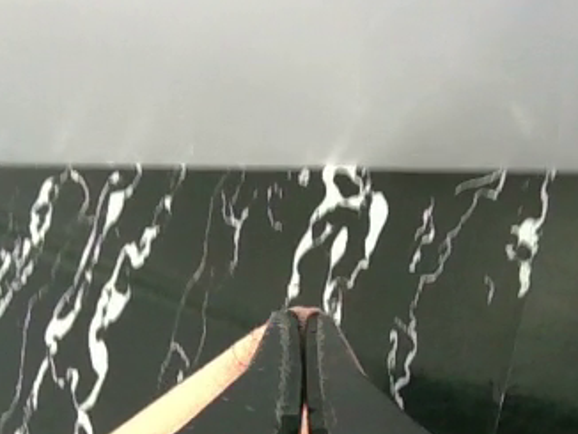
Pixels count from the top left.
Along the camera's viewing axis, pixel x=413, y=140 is 24.6 cm out.
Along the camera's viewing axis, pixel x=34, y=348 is 39.5 cm out.
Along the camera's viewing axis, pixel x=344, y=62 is 20.6 cm out.
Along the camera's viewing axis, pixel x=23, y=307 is 41.8 cm out.
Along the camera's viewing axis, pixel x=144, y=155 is 37.2 cm out.
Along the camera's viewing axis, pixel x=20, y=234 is 45.3 cm out.
